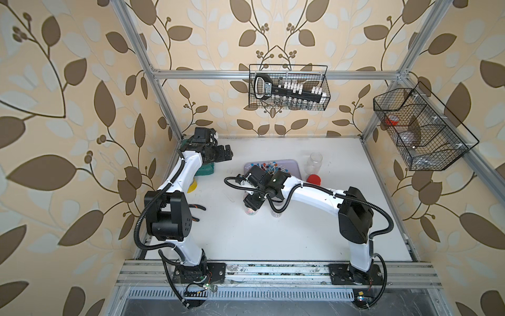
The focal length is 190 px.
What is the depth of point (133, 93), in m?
0.835
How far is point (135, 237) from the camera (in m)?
0.409
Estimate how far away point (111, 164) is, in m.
0.710
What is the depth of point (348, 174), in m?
1.052
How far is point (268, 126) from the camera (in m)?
1.202
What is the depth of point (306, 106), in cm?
90.1
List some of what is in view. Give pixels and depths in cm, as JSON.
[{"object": "black socket set rail", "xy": [263, 88], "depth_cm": 87.6}]
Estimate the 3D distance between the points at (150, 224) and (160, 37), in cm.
78.0
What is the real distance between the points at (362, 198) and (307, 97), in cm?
49.9
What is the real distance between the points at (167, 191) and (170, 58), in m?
0.704
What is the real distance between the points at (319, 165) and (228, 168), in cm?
48.7
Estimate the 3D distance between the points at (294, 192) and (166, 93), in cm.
87.8
